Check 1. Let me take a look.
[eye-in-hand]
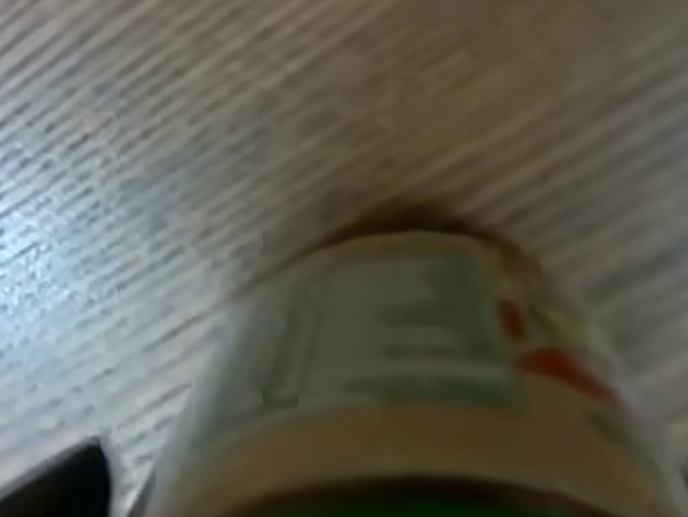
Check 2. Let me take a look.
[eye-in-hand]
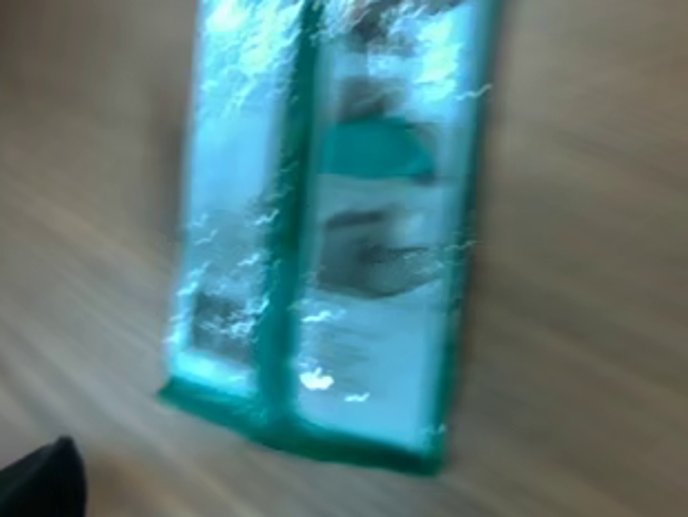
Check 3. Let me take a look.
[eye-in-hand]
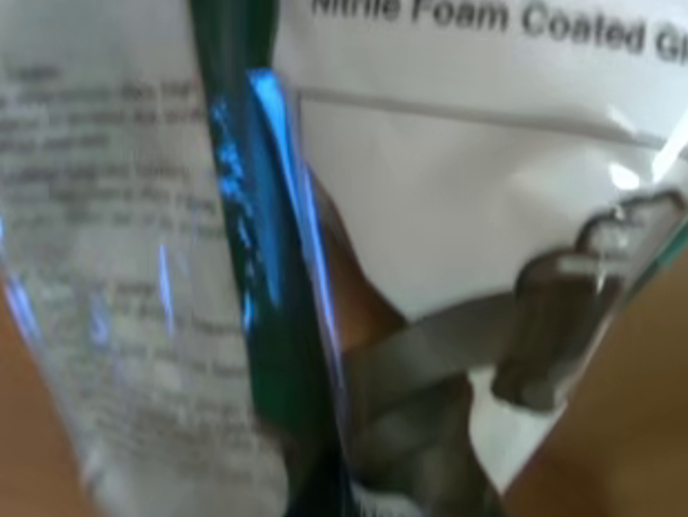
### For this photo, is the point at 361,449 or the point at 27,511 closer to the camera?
the point at 361,449

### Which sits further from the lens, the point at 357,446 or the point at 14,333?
the point at 14,333

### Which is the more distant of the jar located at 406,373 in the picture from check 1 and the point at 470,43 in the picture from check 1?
the point at 470,43 in the picture from check 1

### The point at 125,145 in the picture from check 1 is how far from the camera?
approximately 11.0 cm

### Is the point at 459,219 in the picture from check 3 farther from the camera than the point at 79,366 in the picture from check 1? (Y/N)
N

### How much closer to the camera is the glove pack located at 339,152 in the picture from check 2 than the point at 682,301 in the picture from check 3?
18.3 cm

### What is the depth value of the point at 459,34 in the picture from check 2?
approximately 26.0 cm

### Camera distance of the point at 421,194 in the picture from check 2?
approximately 27.4 cm

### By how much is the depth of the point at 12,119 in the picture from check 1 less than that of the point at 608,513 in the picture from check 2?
14.9 cm

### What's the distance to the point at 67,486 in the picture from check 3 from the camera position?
approximately 37.7 cm

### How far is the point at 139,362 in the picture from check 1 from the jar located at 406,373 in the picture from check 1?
approximately 6.4 cm

